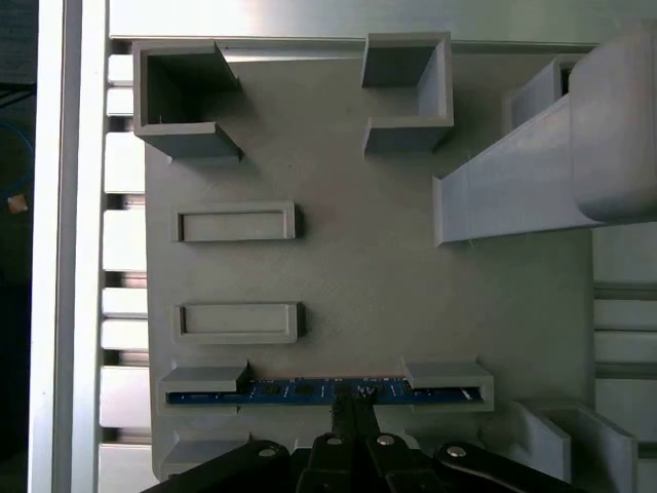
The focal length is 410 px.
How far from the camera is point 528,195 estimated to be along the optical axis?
0.349 feet

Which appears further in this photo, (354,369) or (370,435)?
(354,369)

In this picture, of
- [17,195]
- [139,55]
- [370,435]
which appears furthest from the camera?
[17,195]

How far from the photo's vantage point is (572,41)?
200 mm

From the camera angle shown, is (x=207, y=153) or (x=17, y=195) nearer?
(x=207, y=153)

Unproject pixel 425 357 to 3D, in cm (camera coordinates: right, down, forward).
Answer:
(4.8, 5.1, 19.6)

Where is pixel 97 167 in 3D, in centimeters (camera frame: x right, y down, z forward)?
(-11.7, -4.3, 20.6)

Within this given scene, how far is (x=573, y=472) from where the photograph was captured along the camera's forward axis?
172 mm

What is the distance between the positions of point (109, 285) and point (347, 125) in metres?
0.145

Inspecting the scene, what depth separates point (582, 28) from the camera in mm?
200

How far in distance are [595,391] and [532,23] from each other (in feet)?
0.613

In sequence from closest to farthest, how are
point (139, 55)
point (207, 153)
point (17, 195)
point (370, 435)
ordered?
point (370, 435) < point (139, 55) < point (207, 153) < point (17, 195)

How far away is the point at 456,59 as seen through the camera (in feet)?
0.645

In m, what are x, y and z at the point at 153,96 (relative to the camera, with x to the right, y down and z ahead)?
(-0.072, -0.065, 0.167)

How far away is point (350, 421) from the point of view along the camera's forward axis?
13.1cm

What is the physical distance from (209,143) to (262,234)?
46 mm

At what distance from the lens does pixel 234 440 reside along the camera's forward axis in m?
0.196

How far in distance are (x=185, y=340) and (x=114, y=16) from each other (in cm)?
16.7

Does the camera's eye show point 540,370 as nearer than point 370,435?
No

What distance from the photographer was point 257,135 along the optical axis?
0.198m

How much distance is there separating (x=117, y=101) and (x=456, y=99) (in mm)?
170

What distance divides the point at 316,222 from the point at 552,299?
0.121m

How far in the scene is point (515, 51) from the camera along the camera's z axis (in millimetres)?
203
